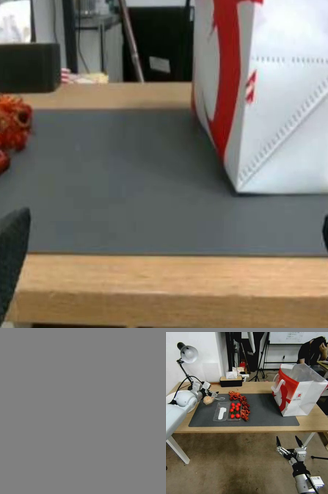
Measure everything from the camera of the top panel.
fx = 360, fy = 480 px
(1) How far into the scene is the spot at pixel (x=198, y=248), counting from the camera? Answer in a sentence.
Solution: The distance between the lens and the spot at pixel (x=198, y=248) is 28.3cm.
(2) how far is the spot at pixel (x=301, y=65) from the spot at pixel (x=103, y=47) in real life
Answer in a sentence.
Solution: Taking depth into account, the spot at pixel (x=103, y=47) and the spot at pixel (x=301, y=65) are 168.4cm apart.
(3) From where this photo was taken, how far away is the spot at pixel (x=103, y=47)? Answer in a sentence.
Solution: Along the camera's viewing axis, the spot at pixel (x=103, y=47) is 191.0cm out.
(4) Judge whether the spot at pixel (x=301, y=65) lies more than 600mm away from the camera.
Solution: Nope.
